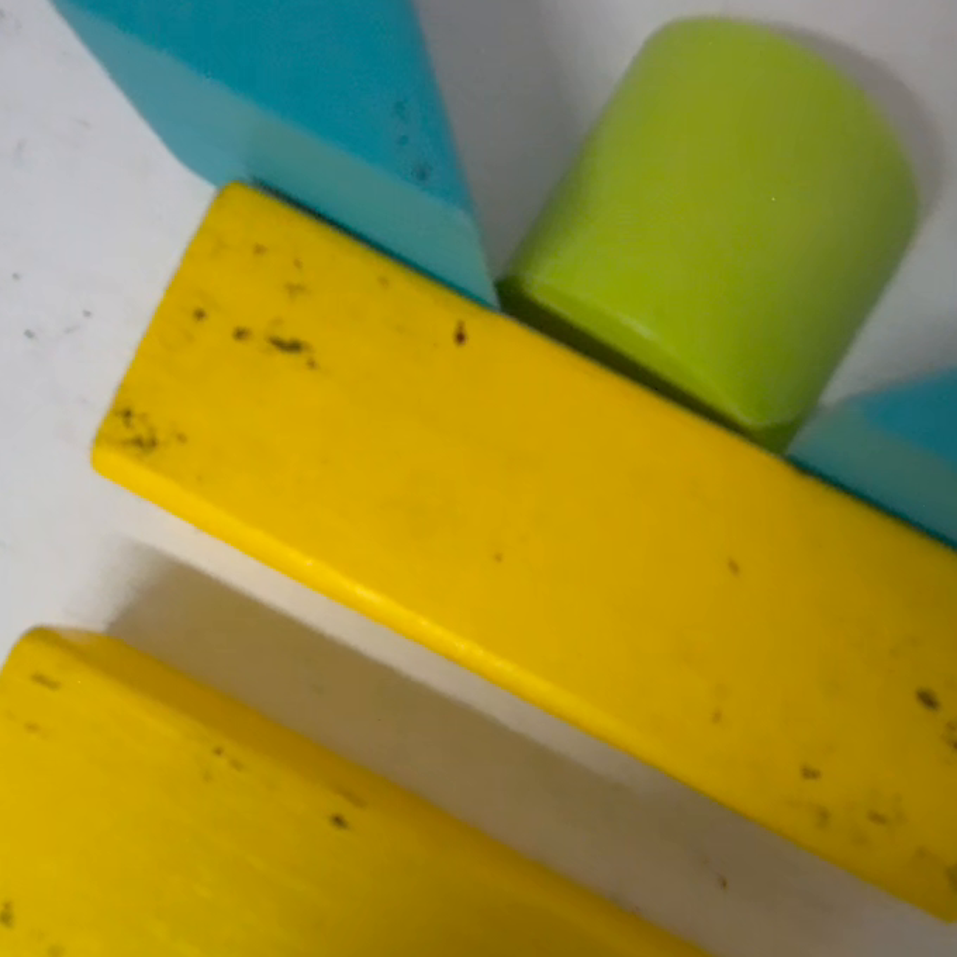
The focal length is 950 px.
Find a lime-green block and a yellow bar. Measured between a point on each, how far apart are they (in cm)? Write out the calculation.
Lime-green block: at (710, 214), depth ≈ 8.9 cm
Yellow bar: at (588, 536), depth ≈ 8.8 cm
Gap in the image plane ≈ 3.0 cm
Depth gap = 8.9 − 8.8 = 0.1 cm
Straight-line distance = √(gap in the image plane² + depth gap²) = √(3.0² + 0.1²) = 3.0 cm
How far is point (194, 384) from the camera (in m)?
0.087
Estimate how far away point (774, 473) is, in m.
0.088
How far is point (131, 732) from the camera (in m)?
0.087
